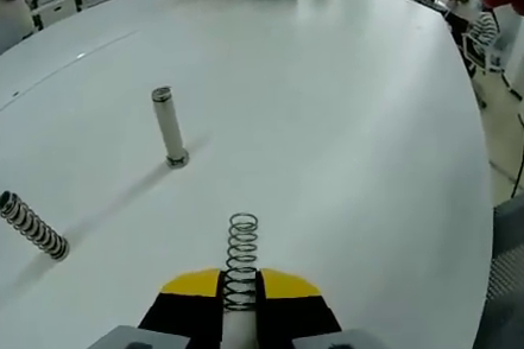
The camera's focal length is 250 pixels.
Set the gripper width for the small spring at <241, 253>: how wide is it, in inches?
roughly 0.6 in

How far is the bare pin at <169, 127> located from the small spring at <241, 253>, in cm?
Looks like 8.6 cm.

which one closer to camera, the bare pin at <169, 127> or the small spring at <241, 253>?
The small spring.

